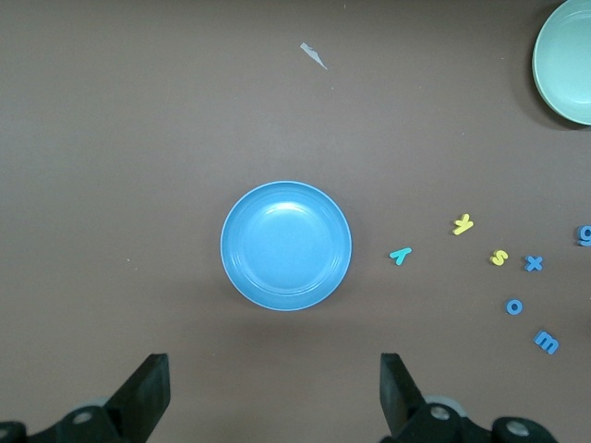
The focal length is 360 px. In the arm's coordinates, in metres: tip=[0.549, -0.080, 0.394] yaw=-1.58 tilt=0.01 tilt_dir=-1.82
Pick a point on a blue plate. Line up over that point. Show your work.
Blue plate: at (286, 248)
Where the gripper would land: (290, 242)
Offset right in the image ~ -0.006 m
Offset up in the image ~ -0.009 m
Image right, in the arm's axes = (cos(yaw), sin(yaw)) = (cos(-1.58), sin(-1.58)) = (-0.009, -1.000)
Image up, in the arm's axes = (-sin(yaw), cos(yaw)) = (1.000, -0.009)
Move = offset right * image right + offset up * image up = -0.006 * (-0.009, -1.000) + (-0.009) * (1.000, -0.009) = (-0.009, 0.006) m
Target = tip + move = (0.549, -0.080) + (-0.009, 0.006) = (0.540, -0.074) m
Distance to move = sqrt((-0.009)**2 + 0.006**2) = 0.011 m
Lined up already (within 0.02 m)? 0.011 < 0.02, so yes
